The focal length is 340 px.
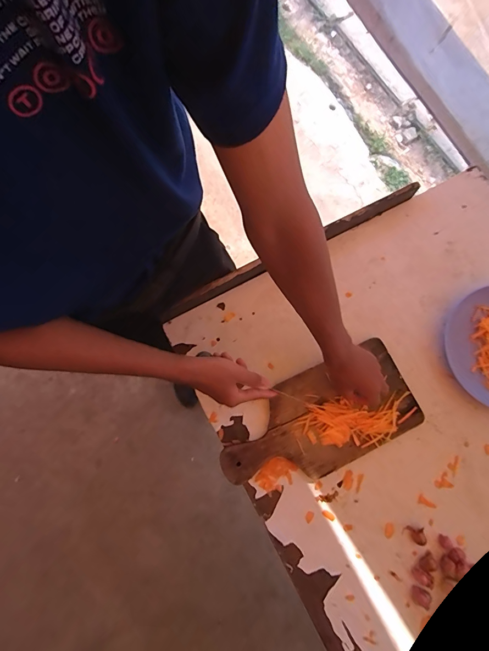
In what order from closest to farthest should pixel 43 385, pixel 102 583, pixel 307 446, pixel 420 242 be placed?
pixel 307 446
pixel 420 242
pixel 102 583
pixel 43 385

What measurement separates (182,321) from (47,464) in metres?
1.019

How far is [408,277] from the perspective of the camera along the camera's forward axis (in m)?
0.660

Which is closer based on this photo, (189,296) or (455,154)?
(189,296)

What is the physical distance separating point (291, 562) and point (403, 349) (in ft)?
1.330

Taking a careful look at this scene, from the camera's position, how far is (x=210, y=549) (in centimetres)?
124.2

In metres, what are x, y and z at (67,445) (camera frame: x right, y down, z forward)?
(-0.671, 0.456, 1.309)

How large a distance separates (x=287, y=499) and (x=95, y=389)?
1.202 meters

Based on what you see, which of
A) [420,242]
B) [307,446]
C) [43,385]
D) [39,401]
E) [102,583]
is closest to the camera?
[307,446]

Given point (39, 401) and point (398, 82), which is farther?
point (398, 82)

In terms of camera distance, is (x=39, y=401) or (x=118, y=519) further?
(x=39, y=401)

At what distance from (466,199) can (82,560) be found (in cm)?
158.3

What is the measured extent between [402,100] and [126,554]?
246.3 cm

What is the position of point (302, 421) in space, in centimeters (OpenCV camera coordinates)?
(9.9, 16.5, 59.2)

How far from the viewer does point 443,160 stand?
1.794 metres

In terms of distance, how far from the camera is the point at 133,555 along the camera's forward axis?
1.231 m

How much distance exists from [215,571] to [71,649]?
0.568 metres

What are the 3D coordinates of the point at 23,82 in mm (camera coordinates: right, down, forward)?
(-114, -126, 178)

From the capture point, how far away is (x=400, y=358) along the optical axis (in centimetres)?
61.9

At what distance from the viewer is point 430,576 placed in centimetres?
54.3

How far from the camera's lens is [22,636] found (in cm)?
124.0

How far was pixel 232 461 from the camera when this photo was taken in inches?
22.66

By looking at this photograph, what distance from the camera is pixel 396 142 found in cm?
181.0
